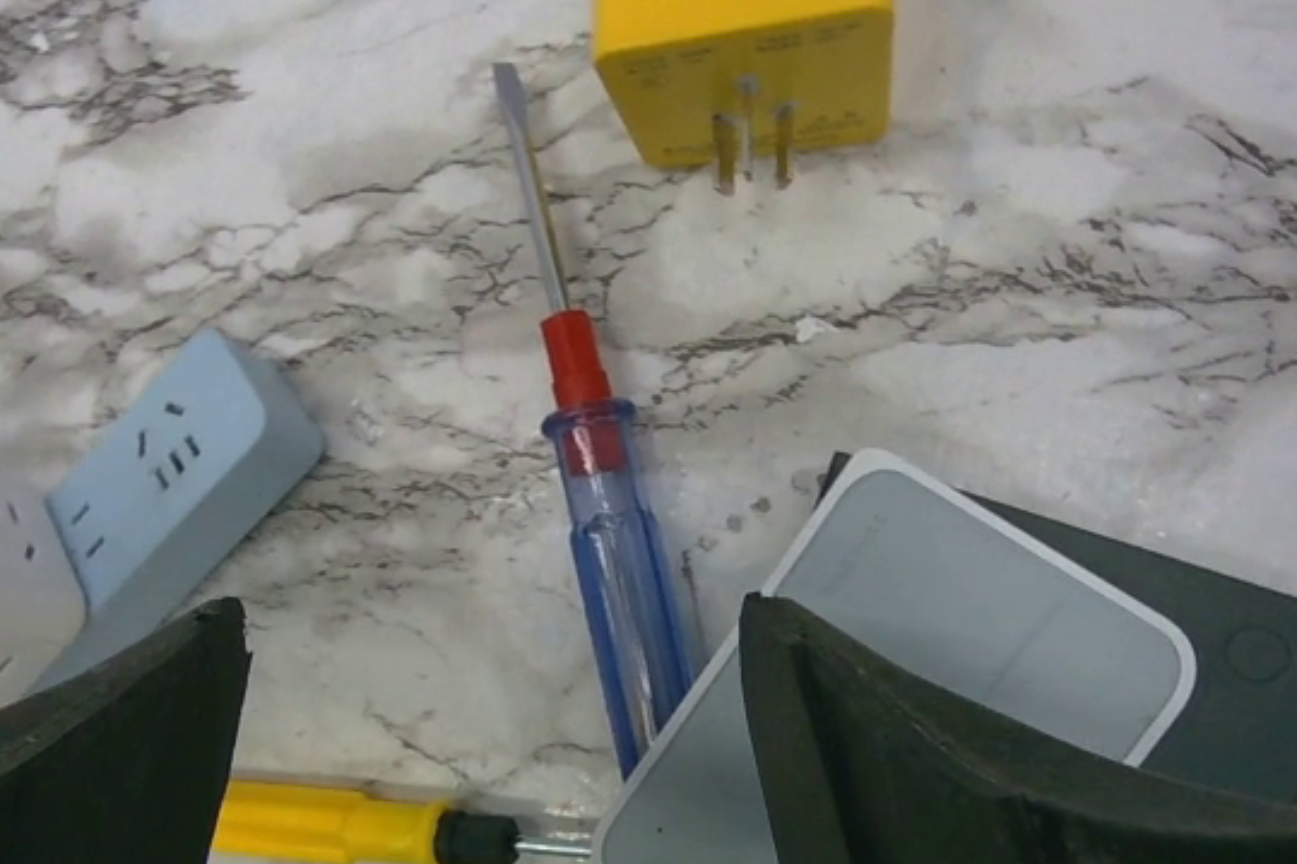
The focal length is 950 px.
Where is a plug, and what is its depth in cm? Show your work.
Pixel: (744, 22)
Endpoints: (595, 52), (889, 52)
Size in the image = 889 - 595 = 294 px
Real size ≈ 6.0 cm
Depth = focal length * real size / size in the image = 950 * 6.0 / 294 = 19.4 cm
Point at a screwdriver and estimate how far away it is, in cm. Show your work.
Pixel: (614, 537)
Endpoints: (544, 422), (629, 404)
Size in the image = sqrt((629 - 544)^2 + (422 - 404)^2) = 87 px
Real size ≈ 2.1 cm
Depth = focal length * real size / size in the image = 950 * 2.1 / 87 = 22.9 cm
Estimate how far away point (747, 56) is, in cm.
19.3
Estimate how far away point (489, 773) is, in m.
0.25
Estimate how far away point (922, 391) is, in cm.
22.2
